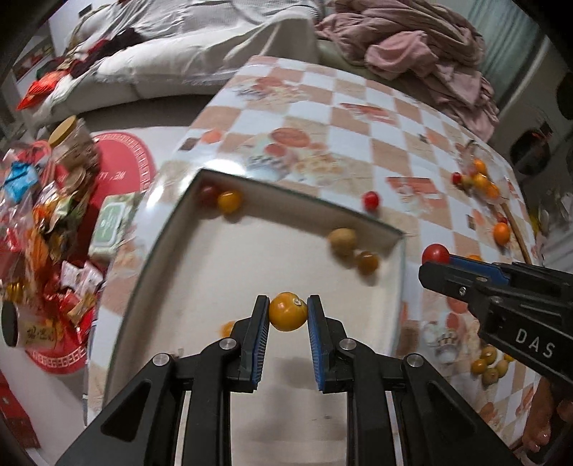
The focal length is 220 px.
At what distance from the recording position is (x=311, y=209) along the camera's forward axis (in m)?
0.204

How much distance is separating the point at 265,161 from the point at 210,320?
0.599 feet

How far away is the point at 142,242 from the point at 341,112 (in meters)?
0.340

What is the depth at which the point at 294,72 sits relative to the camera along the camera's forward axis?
13.88 inches

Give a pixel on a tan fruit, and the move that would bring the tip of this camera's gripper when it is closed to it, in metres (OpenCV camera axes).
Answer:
(342, 241), offset (0.048, -0.038, 0.060)

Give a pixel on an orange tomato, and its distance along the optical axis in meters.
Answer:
(367,262), 0.191 meters

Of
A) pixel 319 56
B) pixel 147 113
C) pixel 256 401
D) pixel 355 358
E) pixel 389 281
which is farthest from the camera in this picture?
pixel 147 113

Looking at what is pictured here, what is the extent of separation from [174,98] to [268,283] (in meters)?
1.548

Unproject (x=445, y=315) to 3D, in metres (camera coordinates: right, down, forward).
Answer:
(0.180, 0.081, 0.198)

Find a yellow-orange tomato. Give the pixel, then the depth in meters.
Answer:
(287, 313), 0.105 meters

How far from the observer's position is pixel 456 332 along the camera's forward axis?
0.191m

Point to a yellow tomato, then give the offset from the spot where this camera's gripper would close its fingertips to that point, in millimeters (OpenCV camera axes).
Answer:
[229,201], offset (-55, -75, 68)

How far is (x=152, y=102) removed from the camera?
1067mm

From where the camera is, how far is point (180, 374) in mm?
61

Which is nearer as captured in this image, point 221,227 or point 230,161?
point 221,227

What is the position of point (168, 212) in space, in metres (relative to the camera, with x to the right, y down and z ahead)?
(-0.127, -0.034, 0.208)

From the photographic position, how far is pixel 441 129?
0.349 metres

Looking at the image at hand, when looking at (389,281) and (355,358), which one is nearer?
(355,358)

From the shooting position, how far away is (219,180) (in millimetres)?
197

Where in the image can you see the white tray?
[201, 280]

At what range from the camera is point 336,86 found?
34.8 centimetres

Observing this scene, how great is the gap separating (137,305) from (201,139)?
217 millimetres
